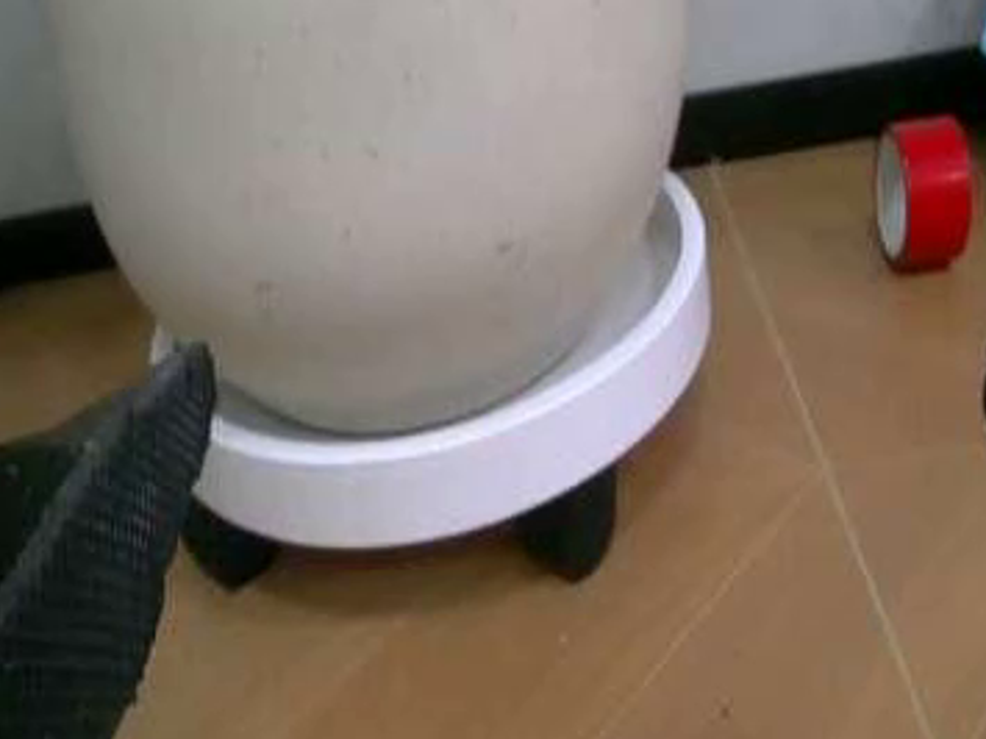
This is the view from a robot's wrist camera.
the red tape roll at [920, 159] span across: 2.9 inches
